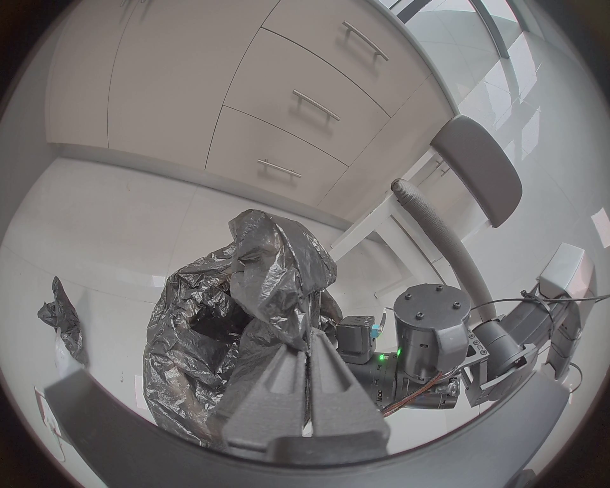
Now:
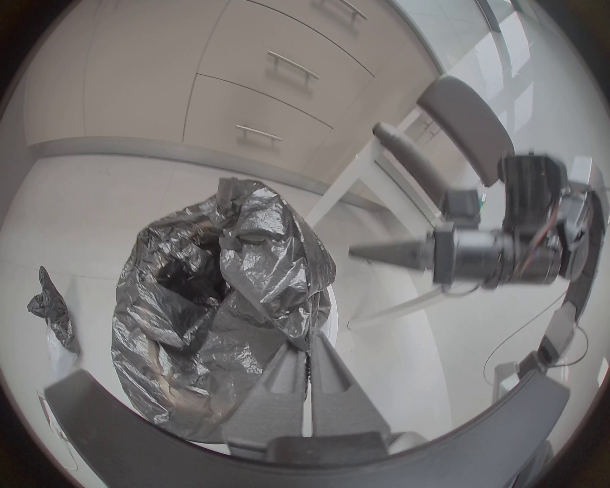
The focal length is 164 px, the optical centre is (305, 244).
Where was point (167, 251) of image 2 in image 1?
[199, 299]
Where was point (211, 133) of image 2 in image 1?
[233, 165]
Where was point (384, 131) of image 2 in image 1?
[403, 190]
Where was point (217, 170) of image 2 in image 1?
[236, 198]
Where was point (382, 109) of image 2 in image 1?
[397, 149]
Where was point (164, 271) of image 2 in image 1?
[196, 317]
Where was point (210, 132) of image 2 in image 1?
[232, 163]
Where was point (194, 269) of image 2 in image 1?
[223, 314]
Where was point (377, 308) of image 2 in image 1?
[382, 342]
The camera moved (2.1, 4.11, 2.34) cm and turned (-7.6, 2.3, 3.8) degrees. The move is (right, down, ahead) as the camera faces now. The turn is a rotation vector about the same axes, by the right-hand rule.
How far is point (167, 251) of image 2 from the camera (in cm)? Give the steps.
In image 1: (199, 299)
Lens distortion: too large to triangulate
Depth by eye ~ 14.3 cm
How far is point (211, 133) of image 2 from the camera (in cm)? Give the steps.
In image 1: (233, 165)
Lens distortion: too large to triangulate
Depth by eye ~ 41.1 cm
